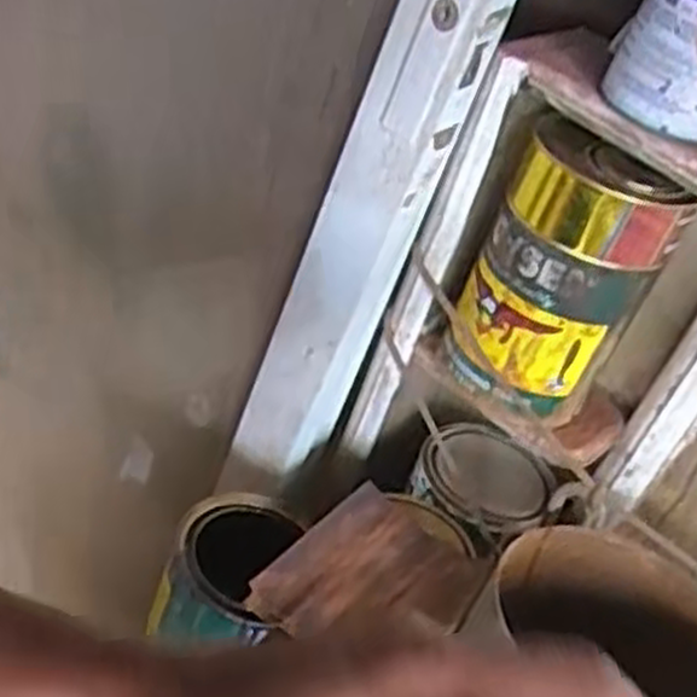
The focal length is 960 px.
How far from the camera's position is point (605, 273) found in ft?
1.853

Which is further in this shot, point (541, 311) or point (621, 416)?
point (621, 416)

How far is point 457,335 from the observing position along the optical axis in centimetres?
64.9

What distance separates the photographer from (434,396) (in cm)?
78.5

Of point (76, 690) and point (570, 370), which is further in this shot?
point (570, 370)

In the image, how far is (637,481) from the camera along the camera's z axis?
0.679m

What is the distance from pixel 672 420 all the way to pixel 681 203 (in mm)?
160

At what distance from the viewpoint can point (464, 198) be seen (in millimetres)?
611

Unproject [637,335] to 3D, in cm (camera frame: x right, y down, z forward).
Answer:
(19.5, -0.8, 67.6)

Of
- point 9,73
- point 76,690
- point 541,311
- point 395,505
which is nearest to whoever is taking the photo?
point 76,690

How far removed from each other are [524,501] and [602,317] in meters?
0.175

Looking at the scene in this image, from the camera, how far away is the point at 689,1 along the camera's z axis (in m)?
0.485

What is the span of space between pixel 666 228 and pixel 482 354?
0.137 m

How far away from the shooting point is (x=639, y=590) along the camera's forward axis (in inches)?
24.84

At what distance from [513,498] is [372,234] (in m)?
0.248

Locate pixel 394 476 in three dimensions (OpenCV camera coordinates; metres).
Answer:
(0.035, 0.100, 0.750)

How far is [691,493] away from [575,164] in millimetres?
246

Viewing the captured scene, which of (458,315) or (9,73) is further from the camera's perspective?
(9,73)

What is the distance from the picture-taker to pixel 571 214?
56.2cm

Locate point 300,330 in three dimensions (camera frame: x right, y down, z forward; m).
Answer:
(-0.032, -0.012, 0.629)

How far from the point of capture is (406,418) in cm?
76.9

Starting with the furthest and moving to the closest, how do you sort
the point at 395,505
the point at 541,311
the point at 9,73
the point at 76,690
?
1. the point at 9,73
2. the point at 395,505
3. the point at 541,311
4. the point at 76,690

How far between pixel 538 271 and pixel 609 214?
0.050 meters
